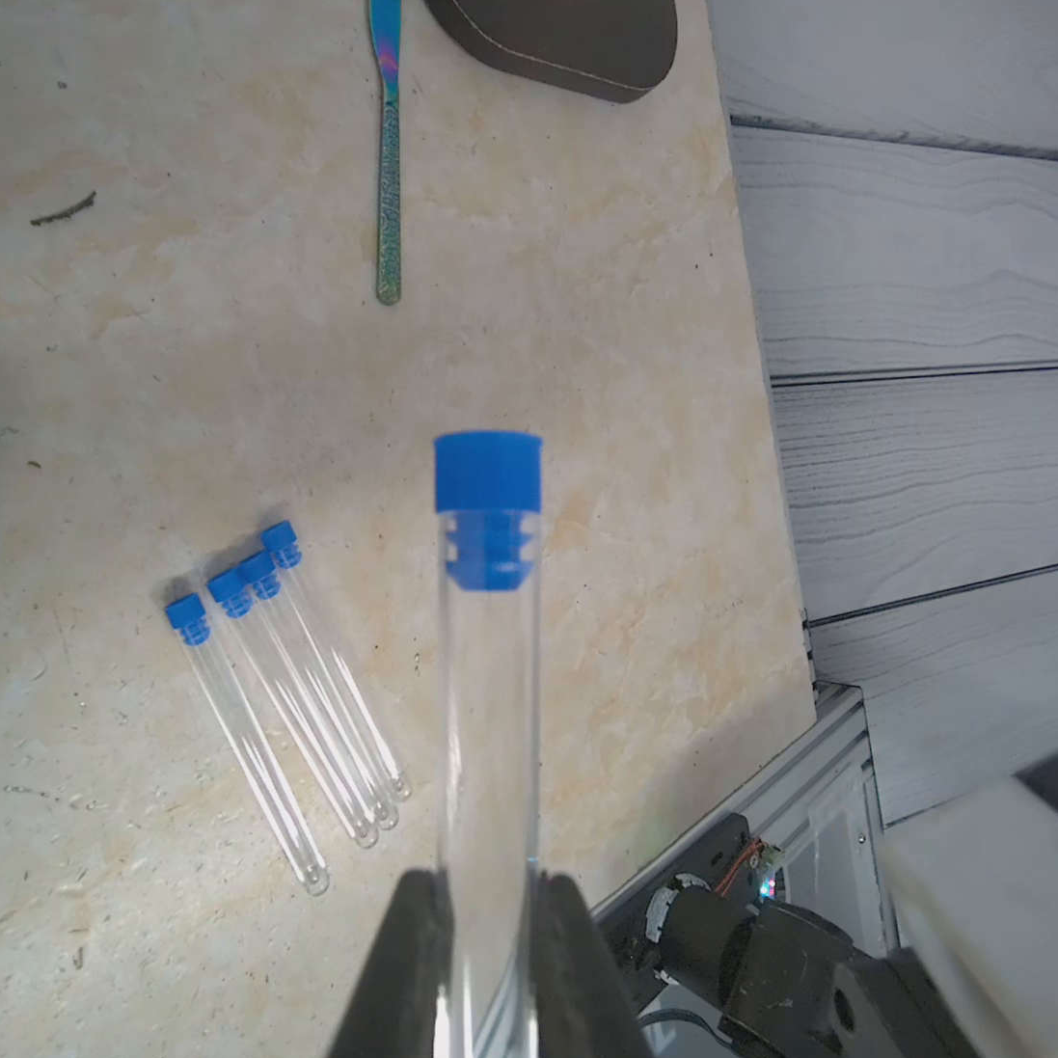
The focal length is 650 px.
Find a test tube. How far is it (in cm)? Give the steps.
Pixel: (185, 610)
Opposite edges: (179, 598), (321, 892)
Size in pixels = sqrt((321 - 179)**2 + (892 - 598)**2) = 326 px
Actual size ~ 16.2 cm
Depth = focal length * actual size / size in pixels = 650 * 16.2 / 326 = 32.3 cm
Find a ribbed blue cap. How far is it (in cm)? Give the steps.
Pixel: (487, 465)
Opposite edges: (436, 471), (540, 472)
Size in pixels = sqrt((540 - 436)**2 + (472 - 471)**2) = 104 px
Actual size ~ 1.3 cm
Depth = focal length * actual size / size in pixels = 650 * 1.3 / 104 = 8.1 cm
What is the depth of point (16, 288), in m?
0.269
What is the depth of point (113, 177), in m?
0.290
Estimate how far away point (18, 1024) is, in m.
0.263
